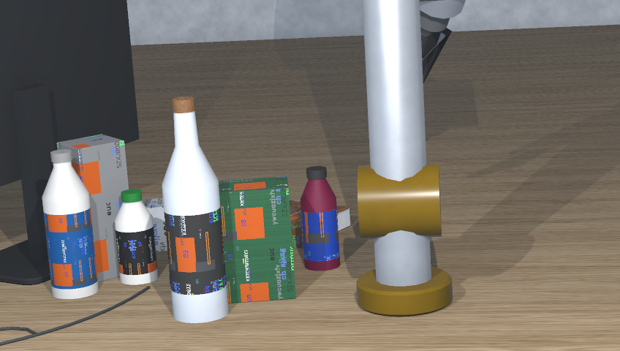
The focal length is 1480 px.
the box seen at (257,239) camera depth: 2.05 m
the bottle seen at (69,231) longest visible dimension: 0.22 m
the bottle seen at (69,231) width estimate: 0.07 m
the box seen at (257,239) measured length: 0.17 m
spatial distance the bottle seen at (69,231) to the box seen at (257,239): 0.28 m
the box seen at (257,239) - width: 0.09 m
